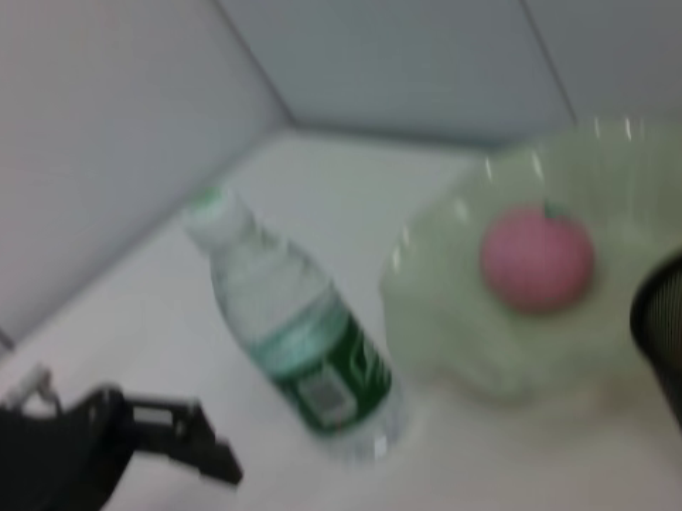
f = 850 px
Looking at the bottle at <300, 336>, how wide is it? About 2.2 inches.
